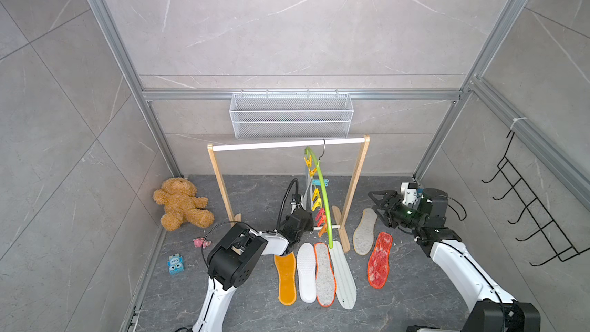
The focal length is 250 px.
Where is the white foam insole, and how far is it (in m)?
(307, 275), 0.908 m
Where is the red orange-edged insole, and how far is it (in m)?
(379, 262), 0.946 m
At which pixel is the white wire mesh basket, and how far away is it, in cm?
(334, 119), 89.6 cm
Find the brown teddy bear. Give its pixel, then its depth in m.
(179, 200), 1.021 m
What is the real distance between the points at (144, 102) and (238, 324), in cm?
86.1
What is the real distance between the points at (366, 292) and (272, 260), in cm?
35.3
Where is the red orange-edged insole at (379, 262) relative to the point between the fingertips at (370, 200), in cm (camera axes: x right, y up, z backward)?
7.0, -23.5, -11.8
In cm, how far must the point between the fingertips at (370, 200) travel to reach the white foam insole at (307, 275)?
34.8
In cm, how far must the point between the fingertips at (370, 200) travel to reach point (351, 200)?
7.3
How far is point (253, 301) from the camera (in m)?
0.857
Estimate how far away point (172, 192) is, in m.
1.051
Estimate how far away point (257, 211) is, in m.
1.103
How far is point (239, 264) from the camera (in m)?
0.561
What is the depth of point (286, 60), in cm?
85.0
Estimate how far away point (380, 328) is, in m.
0.804
